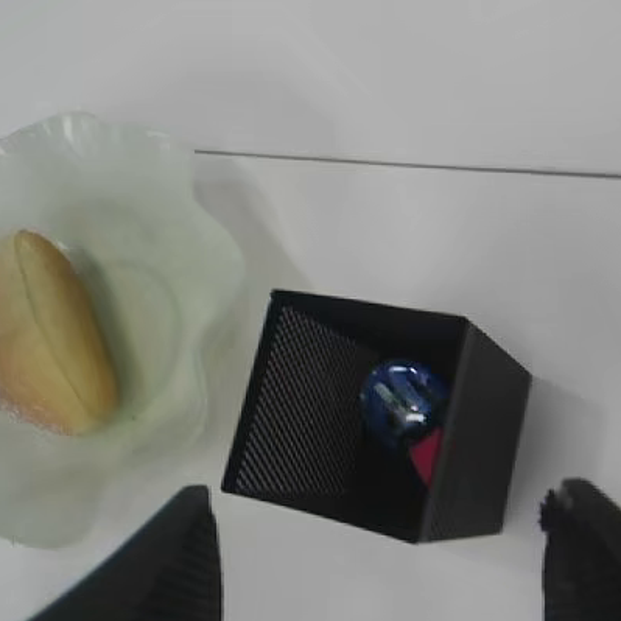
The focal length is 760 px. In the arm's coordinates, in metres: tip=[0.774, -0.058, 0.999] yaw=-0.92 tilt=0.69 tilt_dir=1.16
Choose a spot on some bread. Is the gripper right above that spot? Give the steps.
Bread: at (27, 343)
Going straight down, the gripper lands at: (559, 481)
Error right in the image ~ -0.245 m
Error up in the image ~ 0.068 m
Image right, in the arm's axes = (cos(yaw), sin(yaw)) = (cos(-0.92), sin(-0.92)) = (0.606, -0.796)
Image up, in the arm's axes = (-sin(yaw), cos(yaw)) = (0.796, 0.606)
Move = error right * image right + error up * image up = -0.245 * (0.606, -0.796) + 0.068 * (0.796, 0.606) = (-0.094, 0.236) m
New position = tip + move = (0.774, -0.058) + (-0.094, 0.236) = (0.680, 0.178) m
Distance to move = sqrt((-0.094)**2 + 0.236**2) = 0.254 m
Lined up (within 0.02 m)? 0.254 >= 0.02, so no
